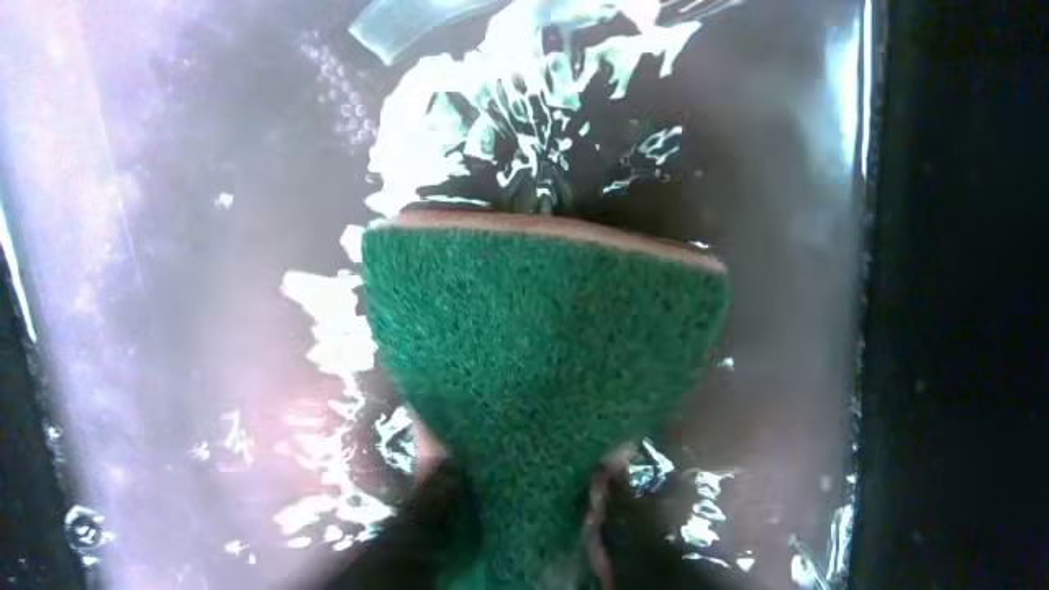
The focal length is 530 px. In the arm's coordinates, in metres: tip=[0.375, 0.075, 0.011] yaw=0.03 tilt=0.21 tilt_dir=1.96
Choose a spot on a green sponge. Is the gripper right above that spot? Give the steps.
Green sponge: pixel (544, 317)
Where the gripper would land: (518, 487)
Error right in the picture ≈ 0.005 m
Error up in the picture ≈ 0.033 m
Picture right, in the arm's axes = (cos(yaw), sin(yaw)) = (cos(0.03), sin(0.03)) = (1.000, 0.030)
Picture up, in the arm's axes = (-sin(yaw), cos(yaw)) = (-0.030, 1.000)
Move = error right · picture right + error up · picture up = 0.005 · (1.000, 0.030) + 0.033 · (-0.030, 1.000) = (0.004, 0.033) m
Goal = tip + move = (0.375, 0.075) + (0.004, 0.033) = (0.379, 0.108) m
Distance to move = √(0.004² + 0.033²) = 0.033 m
Lined up (within 0.02 m)? 0.033 ≥ 0.02, so no
